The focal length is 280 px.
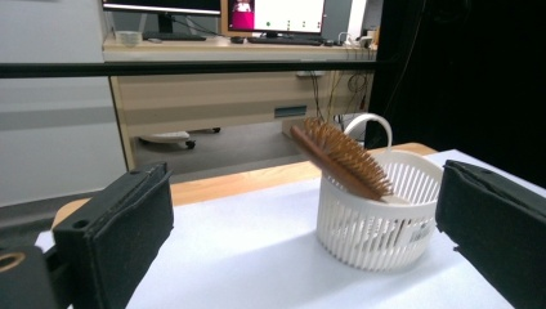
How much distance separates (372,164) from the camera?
0.952 feet

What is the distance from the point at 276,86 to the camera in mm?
1553

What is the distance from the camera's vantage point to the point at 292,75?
1560mm

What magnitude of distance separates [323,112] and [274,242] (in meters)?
1.50

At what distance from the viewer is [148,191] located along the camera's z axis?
0.252ft

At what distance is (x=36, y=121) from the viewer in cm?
112.5

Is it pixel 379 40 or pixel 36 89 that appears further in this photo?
pixel 379 40

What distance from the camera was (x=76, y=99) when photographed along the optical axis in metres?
1.15

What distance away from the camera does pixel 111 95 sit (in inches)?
47.58

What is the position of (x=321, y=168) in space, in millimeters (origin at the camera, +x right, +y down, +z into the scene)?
(44, 12, 261)

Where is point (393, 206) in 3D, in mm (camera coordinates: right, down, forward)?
(118, 52, 276)

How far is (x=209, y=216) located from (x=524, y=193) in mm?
374

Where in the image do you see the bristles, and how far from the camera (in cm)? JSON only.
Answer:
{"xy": [350, 155], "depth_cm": 26.8}

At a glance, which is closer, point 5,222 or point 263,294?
point 263,294

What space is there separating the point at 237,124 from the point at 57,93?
811 mm

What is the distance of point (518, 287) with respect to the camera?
6.7 centimetres

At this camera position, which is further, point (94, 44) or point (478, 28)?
point (478, 28)

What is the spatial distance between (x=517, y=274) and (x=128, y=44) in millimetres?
1390
